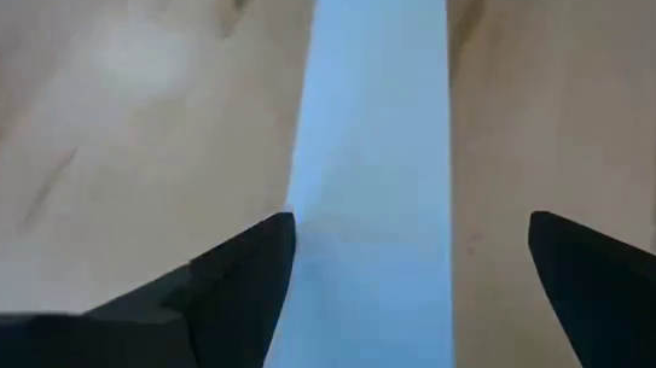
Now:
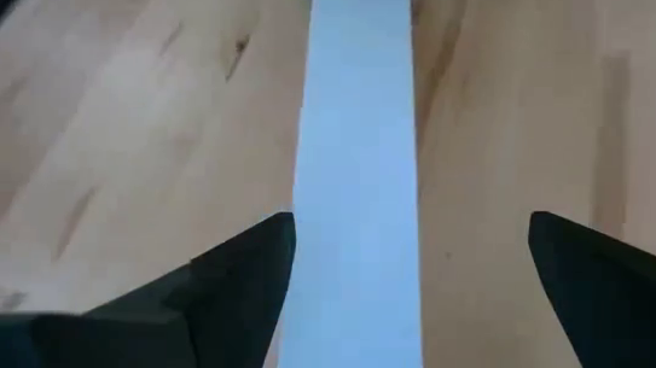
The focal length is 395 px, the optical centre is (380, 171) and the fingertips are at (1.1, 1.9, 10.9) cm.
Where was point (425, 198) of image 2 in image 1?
[455, 188]
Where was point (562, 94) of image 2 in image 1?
[612, 66]
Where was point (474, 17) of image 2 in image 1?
out of view
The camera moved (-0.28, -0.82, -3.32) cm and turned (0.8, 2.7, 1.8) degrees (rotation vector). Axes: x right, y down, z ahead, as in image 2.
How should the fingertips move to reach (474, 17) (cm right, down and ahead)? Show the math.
Match in image 1: out of view, so can't triangulate
Depth ≈ 25.2 cm
Right of the camera = (x - centre x) * depth / focal length = (474 - 380) * 25.2 / 395 = 6.0 cm
Down from the camera = (y - centre y) * depth / focal length = (17 - 171) * 25.2 / 395 = -9.8 cm
Offset = (right, down, depth) - fingertips = (6.0, -9.8, 25.2) - (1.1, 1.9, 10.9) = (4.9, -11.7, 14.3) cm
Between the fingers? no
